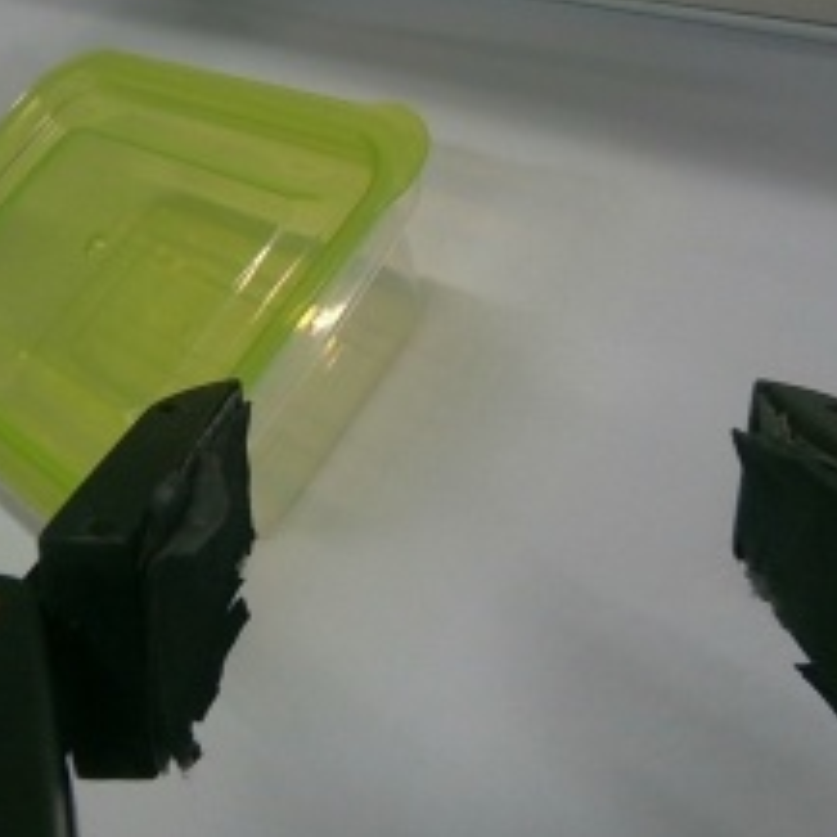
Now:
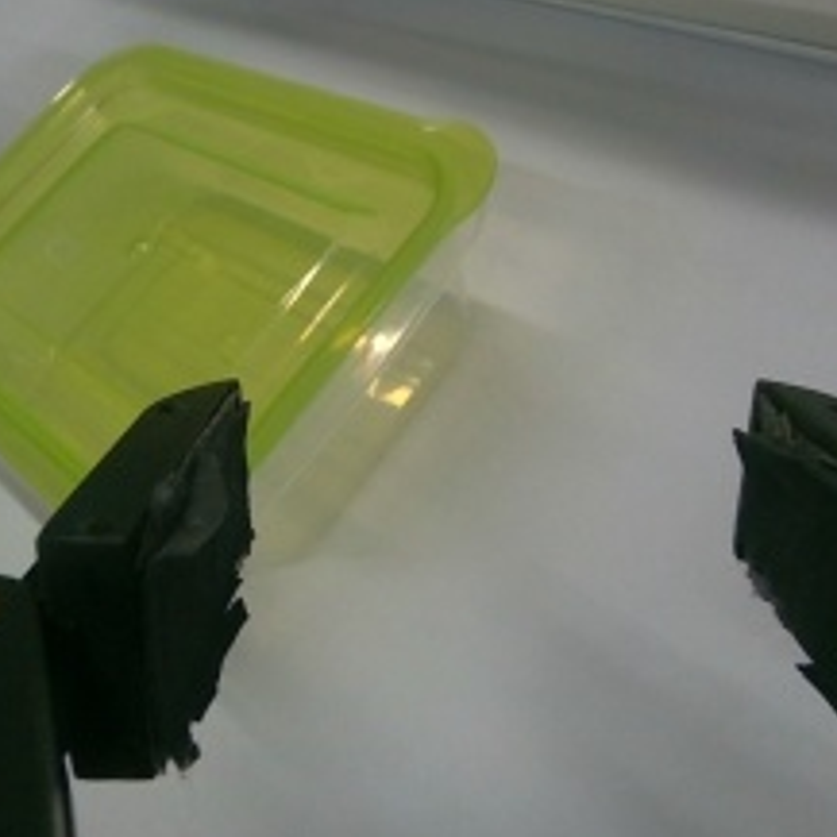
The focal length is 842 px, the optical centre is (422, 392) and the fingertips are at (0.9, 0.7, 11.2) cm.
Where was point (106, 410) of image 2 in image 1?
[78, 409]
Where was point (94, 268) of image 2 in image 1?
[53, 268]
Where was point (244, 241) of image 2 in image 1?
[193, 231]
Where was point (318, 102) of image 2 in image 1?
[256, 93]
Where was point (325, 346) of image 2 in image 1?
[272, 326]
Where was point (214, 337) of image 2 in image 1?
[177, 329]
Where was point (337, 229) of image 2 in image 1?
[282, 215]
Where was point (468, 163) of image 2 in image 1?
[402, 143]
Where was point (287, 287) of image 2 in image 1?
[236, 273]
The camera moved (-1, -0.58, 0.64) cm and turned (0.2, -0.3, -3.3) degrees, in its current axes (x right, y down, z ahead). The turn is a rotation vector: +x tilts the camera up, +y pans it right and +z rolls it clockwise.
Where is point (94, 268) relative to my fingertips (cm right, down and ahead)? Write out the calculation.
Same point in image 1: (53, 268)
Lens distortion: small
Corrected for the turn = (53, 268) rotated by (-0.2, 0.3, 3.3) degrees = (66, 250)
Shift in x = 66 - 94 = -28 px
Pixels from centre = 66 - 422 = -356 px
Depth = (focal length × move right - pixels from centre × move ahead) / shift = (842 × (-1) - (-356) × 0.64) / (-28) = (-842 - (-227.84)) / (-28) = -614.16 / (-28) = 21.9 cm
Right of the camera = (x - centre x) × depth / focal length = (94 - 422) × 21.9 / 842 = -8.5 cm
Down from the camera = (y - centre y) × depth / focal length = (268 - 392) × 21.9 / 842 = -3.2 cm
Offset = (right, down, depth) - fingertips = (-8.5, -3.2, 21.9) - (0.9, 0.7, 11.2) = (-9.4, -3.9, 10.7) cm
Is that point where the fingertips would close? no
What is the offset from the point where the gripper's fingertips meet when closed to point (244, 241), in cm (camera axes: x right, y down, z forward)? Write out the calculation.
Same point in image 1: (193, 231)
Lens distortion: small
Corrected for the turn = (193, 231) rotated by (-0.2, 0.3, 3.3) degrees = (207, 222)
Shift in x = 207 - 244 = -37 px
Pixels from centre = 207 - 422 = -215 px
Depth = (focal length × move right - pixels from centre × move ahead) / shift = (842 × (-1) - (-215) × 0.64) / (-37) = (-842 - (-137.6)) / (-37) = -704.4 / (-37) = 19.0 cm
Right of the camera = (x - centre x) × depth / focal length = (244 - 422) × 19.0 / 842 = -4.0 cm
Down from the camera = (y - centre y) × depth / focal length = (241 - 392) × 19.0 / 842 = -3.4 cm
Offset = (right, down, depth) - fingertips = (-4.0, -3.4, 19.0) - (0.9, 0.7, 11.2) = (-4.9, -4.1, 7.8) cm
Is that point where the fingertips would close? no
